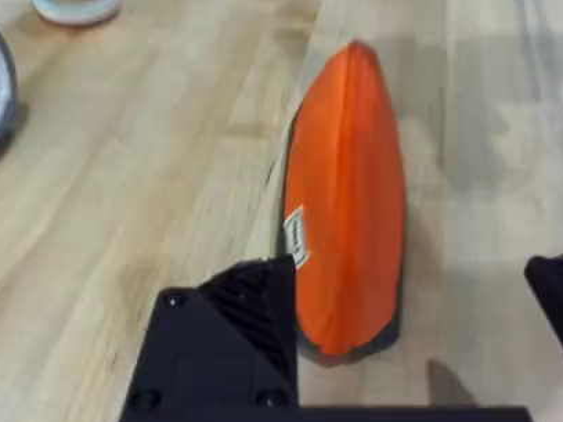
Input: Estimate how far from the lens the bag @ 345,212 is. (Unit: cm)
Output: 26.0 centimetres.
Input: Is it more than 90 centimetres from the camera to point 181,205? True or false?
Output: False.
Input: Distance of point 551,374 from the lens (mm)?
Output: 305 millimetres.
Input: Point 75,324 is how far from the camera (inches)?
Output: 12.2 inches.
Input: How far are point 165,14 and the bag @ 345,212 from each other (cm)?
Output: 35.4 centimetres.
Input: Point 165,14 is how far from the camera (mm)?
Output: 515 millimetres.
